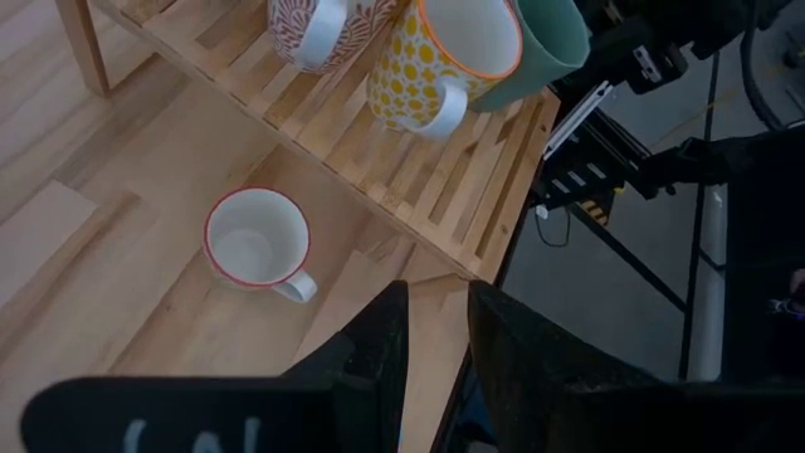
Along the gripper's axis, how far is the dark green mug at (x=566, y=33) ahead of the jaws, in cm? Number only.
Answer: 30.2
How far is the handle at (x=328, y=19) from my fingertips, in cm? Number only.
Answer: 19.0
Would you need to slide right to line up with the dark green mug at (x=566, y=33)? Answer yes or no.
Answer: Yes
How far off is the red-rimmed white mug at (x=255, y=227) from the hand's fingertips, in cm? Number only.
Answer: 33.8
